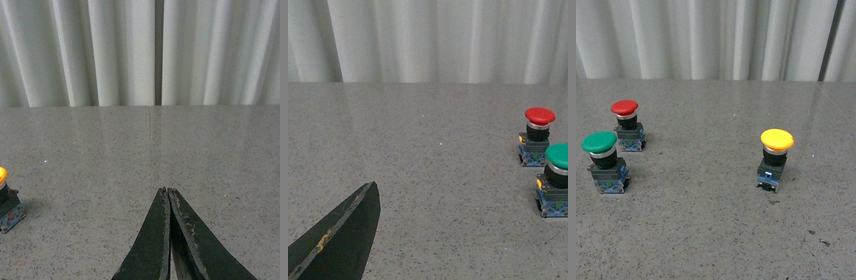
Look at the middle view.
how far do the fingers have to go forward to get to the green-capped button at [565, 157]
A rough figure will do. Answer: 5in or so.
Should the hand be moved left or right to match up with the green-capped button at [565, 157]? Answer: Confirmed: right.
